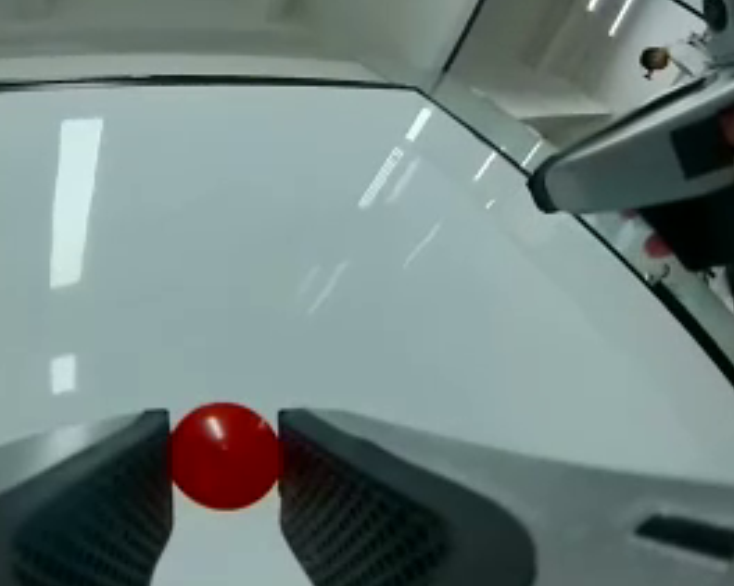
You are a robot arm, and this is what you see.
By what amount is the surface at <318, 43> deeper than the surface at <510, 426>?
215.0 centimeters
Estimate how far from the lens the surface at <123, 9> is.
151.0 centimeters
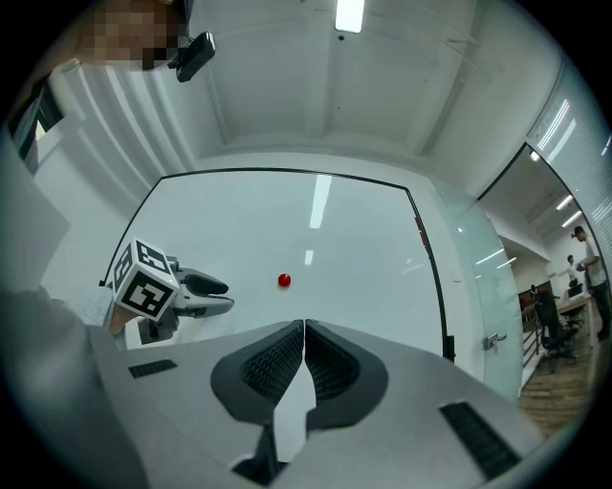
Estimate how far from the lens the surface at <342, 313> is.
29.9 centimeters
